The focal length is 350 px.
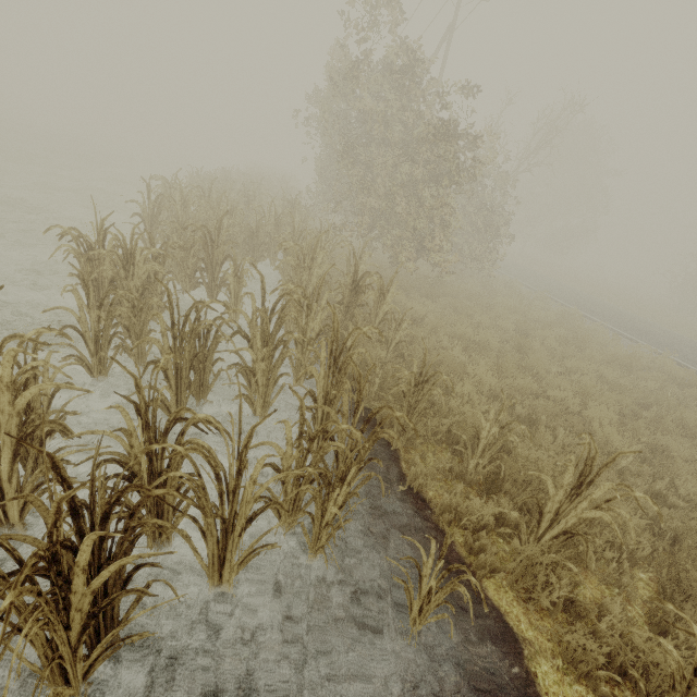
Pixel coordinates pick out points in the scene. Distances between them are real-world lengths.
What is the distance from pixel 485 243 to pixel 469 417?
12711 millimetres

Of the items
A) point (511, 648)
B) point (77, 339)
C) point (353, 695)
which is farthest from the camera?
point (77, 339)

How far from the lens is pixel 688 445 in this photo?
618 centimetres

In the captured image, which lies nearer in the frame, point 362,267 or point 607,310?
point 362,267

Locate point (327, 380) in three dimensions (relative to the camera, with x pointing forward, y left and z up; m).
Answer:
(3.71, 0.23, -0.34)

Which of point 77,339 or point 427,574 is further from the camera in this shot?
point 77,339

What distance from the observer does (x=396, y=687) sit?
8.28 ft

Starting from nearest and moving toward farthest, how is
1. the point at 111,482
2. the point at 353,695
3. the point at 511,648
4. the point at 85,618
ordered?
the point at 85,618
the point at 353,695
the point at 511,648
the point at 111,482

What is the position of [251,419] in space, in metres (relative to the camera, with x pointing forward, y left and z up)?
(4.66, 1.30, -0.95)

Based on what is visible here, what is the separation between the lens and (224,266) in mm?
10180

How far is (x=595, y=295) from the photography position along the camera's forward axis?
24.0m

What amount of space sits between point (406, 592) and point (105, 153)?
1338 inches

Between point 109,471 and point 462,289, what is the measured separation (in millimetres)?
11651

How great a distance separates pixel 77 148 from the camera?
78.6ft

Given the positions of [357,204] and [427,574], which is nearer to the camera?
[427,574]

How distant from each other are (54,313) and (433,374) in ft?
20.4

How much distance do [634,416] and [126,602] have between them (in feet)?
30.6

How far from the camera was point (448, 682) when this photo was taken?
261 cm

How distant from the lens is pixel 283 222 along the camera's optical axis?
10.1m

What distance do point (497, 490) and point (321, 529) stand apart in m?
2.30
